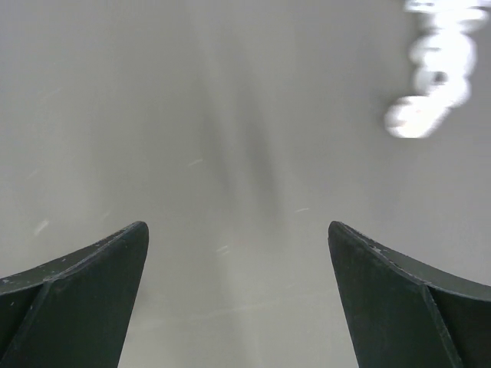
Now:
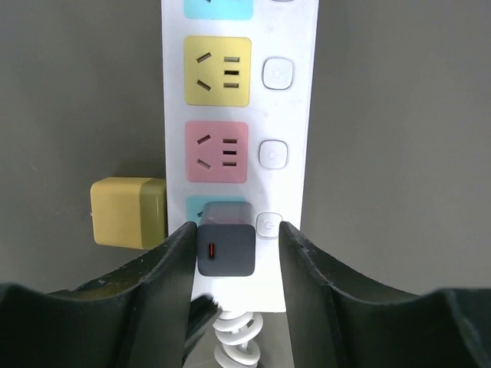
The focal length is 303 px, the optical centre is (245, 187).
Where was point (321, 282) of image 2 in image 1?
on the gripper
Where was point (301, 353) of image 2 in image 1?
on the gripper
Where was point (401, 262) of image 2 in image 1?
[429, 249]
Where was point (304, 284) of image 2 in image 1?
on the gripper
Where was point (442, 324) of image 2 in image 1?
on the gripper
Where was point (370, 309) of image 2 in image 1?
on the gripper
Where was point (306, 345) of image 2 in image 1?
on the gripper
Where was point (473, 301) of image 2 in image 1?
on the gripper
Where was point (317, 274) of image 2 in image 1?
on the gripper
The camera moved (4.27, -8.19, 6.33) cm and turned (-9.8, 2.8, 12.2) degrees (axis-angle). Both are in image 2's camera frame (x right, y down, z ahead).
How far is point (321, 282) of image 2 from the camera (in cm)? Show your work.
Same point in image 1: it moves with the camera, so can't triangulate
Depth ≈ 7.8 cm
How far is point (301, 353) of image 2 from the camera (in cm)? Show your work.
Same point in image 1: it moves with the camera, so can't triangulate
Depth ≈ 9.0 cm
